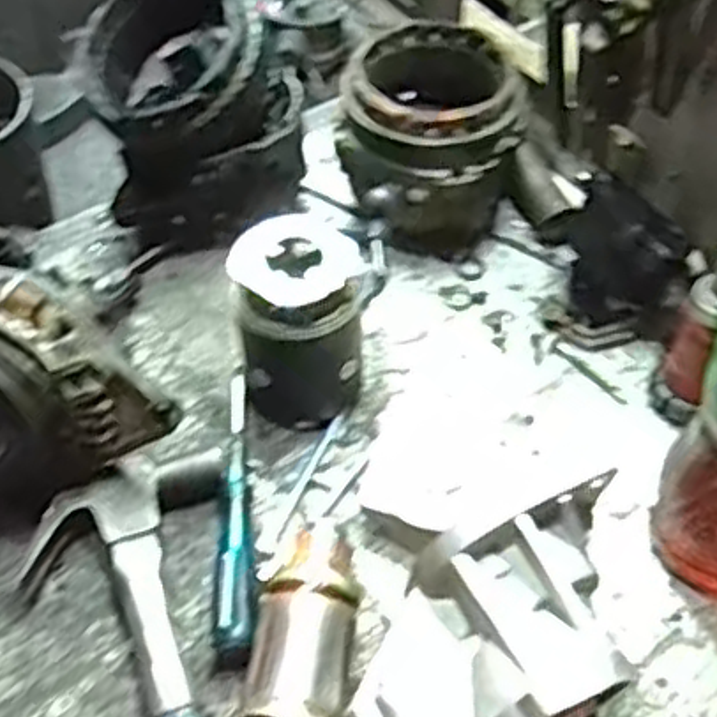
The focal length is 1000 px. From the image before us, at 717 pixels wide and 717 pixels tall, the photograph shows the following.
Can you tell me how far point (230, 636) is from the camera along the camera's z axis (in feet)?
1.798

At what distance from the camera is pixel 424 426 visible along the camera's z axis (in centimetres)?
65.4

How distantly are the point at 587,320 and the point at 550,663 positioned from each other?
0.300 meters

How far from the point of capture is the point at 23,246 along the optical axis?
0.714m

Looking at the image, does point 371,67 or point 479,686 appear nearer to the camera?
point 479,686

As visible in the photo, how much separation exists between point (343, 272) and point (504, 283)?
18.0 centimetres

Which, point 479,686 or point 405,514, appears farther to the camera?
point 405,514

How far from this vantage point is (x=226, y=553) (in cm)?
57.5

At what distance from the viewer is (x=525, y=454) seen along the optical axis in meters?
0.629

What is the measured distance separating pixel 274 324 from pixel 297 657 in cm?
19.4

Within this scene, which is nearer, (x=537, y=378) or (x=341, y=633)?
(x=341, y=633)

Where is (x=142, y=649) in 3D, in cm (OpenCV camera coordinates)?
(-11.9, 15.9, 55.4)

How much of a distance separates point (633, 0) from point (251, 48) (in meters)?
0.254

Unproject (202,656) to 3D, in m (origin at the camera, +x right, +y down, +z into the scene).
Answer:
(-0.087, 0.164, 0.558)

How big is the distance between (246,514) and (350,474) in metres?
0.070

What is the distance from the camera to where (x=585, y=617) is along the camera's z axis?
1.638 feet

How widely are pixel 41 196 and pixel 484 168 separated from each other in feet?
1.130

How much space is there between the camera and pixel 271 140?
69.4cm

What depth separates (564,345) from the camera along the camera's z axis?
707 mm

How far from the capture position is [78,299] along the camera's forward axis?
0.595m

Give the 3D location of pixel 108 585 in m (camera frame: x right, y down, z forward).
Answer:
(-0.146, 0.132, 0.584)

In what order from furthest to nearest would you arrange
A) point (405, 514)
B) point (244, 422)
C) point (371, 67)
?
point (371, 67) > point (244, 422) > point (405, 514)

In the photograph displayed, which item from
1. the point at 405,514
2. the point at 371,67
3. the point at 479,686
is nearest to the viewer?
the point at 479,686
